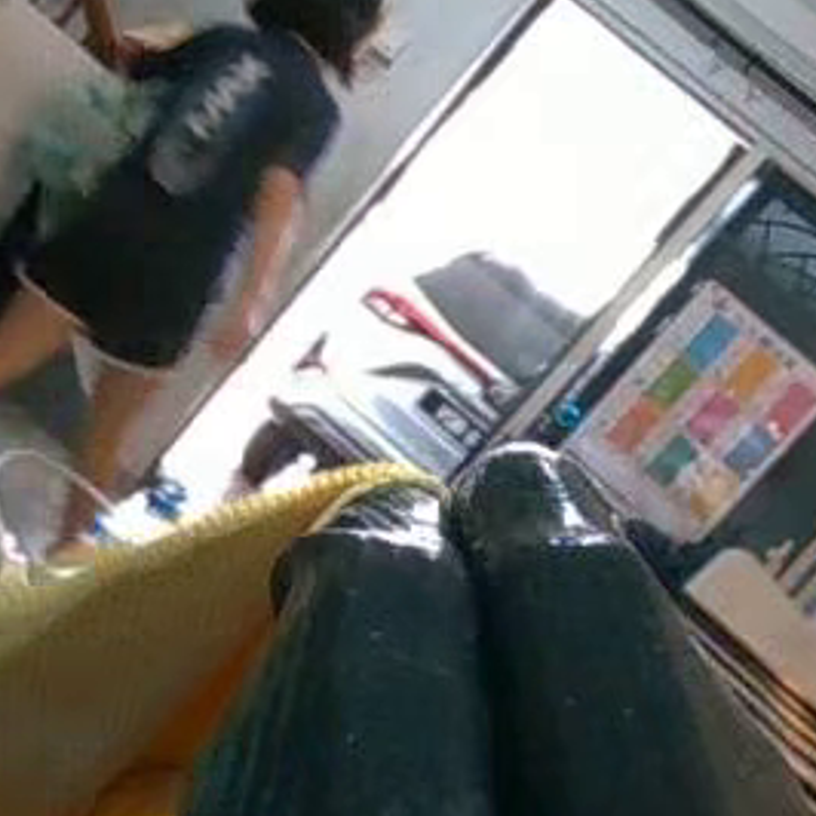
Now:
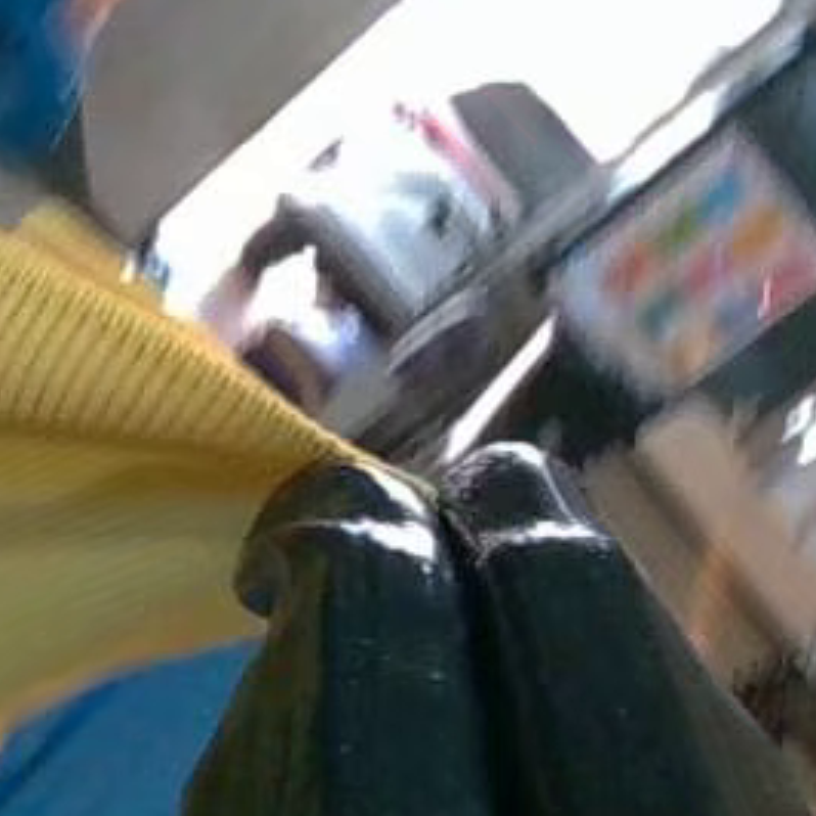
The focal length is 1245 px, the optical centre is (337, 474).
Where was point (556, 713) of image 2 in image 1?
on the gripper
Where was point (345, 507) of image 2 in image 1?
on the gripper
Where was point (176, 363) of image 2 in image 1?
moved
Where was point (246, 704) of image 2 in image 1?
on the gripper
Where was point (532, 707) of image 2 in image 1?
on the gripper
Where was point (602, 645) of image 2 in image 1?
on the gripper
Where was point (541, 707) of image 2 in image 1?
on the gripper
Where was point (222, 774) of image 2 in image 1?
on the gripper
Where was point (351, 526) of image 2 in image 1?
on the gripper
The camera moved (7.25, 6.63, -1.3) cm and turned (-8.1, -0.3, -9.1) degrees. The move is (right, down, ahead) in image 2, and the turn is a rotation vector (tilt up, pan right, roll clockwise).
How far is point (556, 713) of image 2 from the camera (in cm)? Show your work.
In image 1: it moves with the camera, so can't triangulate
Depth ≈ 6.5 cm
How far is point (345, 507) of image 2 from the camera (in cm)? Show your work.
In image 1: it moves with the camera, so can't triangulate
Depth ≈ 8.0 cm
